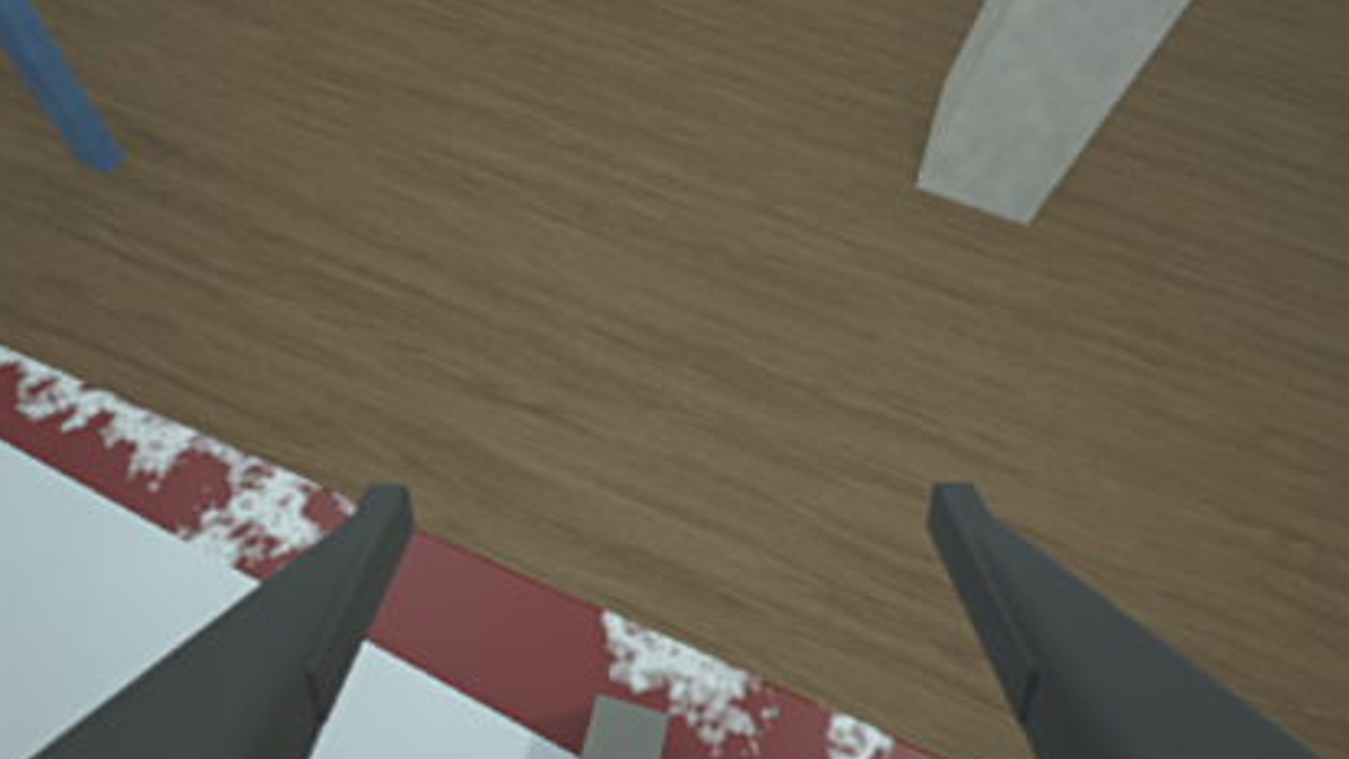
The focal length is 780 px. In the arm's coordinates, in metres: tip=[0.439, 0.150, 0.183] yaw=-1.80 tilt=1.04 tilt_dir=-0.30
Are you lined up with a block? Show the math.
Block: pixel (620, 750)
Where the gripper would land if lowered straight down: (601, 725)
Error right in the picture ~ 0.007 m
Error up in the picture ~ -0.009 m
Picture right, in the arm's axes = (cos(yaw), sin(yaw)) = (cos(-1.80), sin(-1.80)) = (-0.227, -0.974)
Picture up, in the arm's axes = (-sin(yaw), cos(yaw)) = (0.974, -0.227)
Move = error right * picture right + error up * picture up = 0.007 * (-0.227, -0.974) + (-0.009) * (0.974, -0.227) = (-0.010, -0.005) m
New position = tip + move = (0.439, 0.150) + (-0.010, -0.005) = (0.429, 0.145) m
Distance to move = sqrt((-0.010)**2 + (-0.005)**2) = 0.011 m
Lined up (within 0.02 m)? 0.011 < 0.02, so yes
